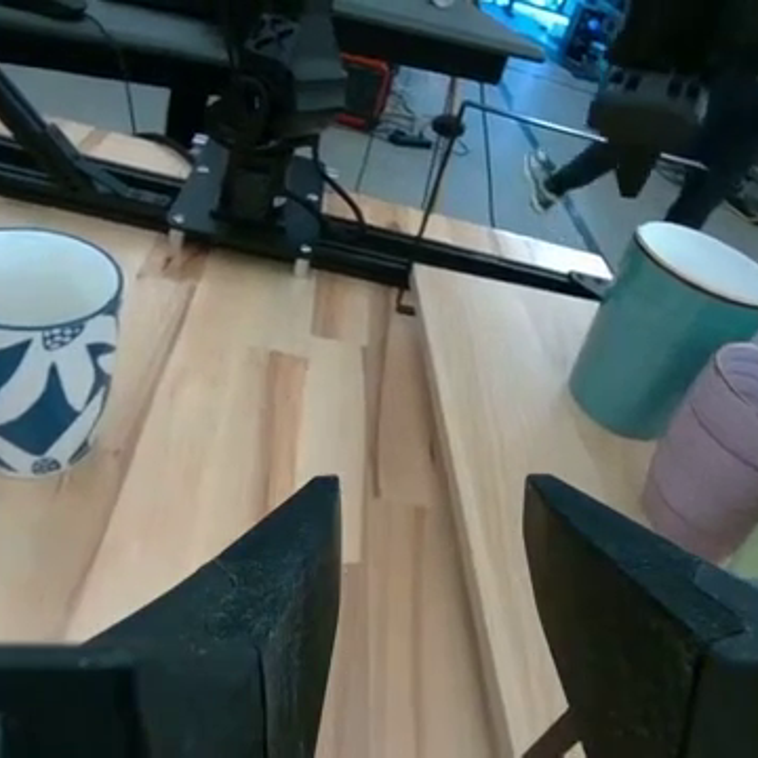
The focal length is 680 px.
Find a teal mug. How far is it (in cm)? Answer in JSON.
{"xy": [691, 297], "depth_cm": 38.5}
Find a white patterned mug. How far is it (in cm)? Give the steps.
Location: (17, 285)
Endpoints: (16, 228), (16, 474)
Apparent span = 474 − 228 = 246 px
Actual span ≈ 12.6 cm
Depth = focal length × actual span / apparent span = 680 × 12.6 / 246 = 34.8 cm
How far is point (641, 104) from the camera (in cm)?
34.8
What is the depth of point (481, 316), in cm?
53.3
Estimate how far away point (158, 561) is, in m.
0.344
